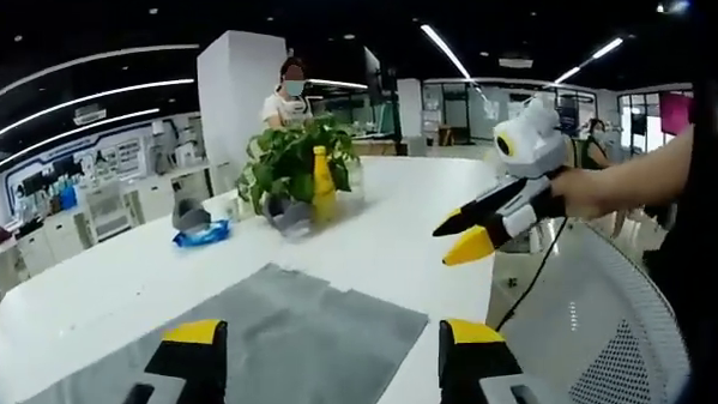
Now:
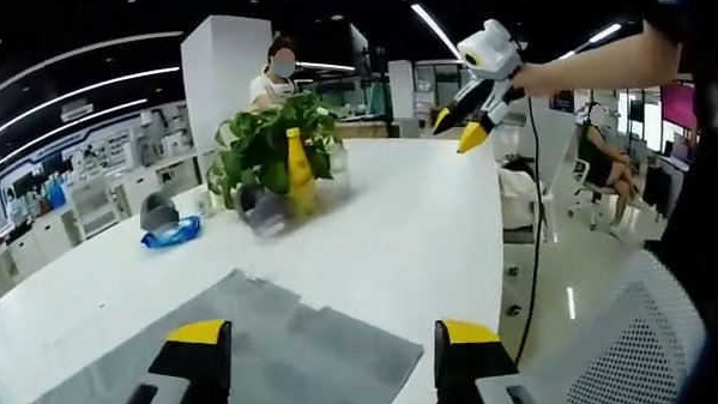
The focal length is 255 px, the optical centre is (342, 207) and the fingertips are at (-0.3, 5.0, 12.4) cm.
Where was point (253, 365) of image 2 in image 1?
[291, 334]
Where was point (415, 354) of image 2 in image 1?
[422, 321]
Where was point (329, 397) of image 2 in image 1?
[354, 353]
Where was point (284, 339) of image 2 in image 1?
[317, 314]
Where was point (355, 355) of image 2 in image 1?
[374, 323]
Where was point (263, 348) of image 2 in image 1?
[299, 321]
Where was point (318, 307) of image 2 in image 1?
[344, 290]
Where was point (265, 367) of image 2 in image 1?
[301, 335]
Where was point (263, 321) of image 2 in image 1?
[297, 301]
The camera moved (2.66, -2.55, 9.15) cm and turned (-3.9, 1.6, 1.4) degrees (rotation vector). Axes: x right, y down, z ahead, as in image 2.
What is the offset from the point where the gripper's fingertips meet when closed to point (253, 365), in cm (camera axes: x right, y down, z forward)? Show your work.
Match in image 1: (291, 334)
Lens distortion: too large to triangulate
Estimated depth ≈ 23.8 cm
Right of the camera ≈ -10.1 cm
Down from the camera ≈ 18.0 cm
Offset = (right, down, depth) − fingertips = (-10.1, 18.0, 23.8) − (-0.3, 5.0, 12.4) = (-9.8, 13.0, 11.4) cm
Between the fingers? no
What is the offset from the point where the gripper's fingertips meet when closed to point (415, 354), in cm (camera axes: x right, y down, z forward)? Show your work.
Match in image 1: (422, 321)
Lens distortion: too large to triangulate
Estimated depth ≈ 23.8 cm
Right of the camera ≈ 8.1 cm
Down from the camera ≈ 16.1 cm
Offset = (right, down, depth) − fingertips = (8.1, 16.1, 23.8) − (-0.3, 5.0, 12.4) = (8.4, 11.1, 11.4) cm
Between the fingers? no
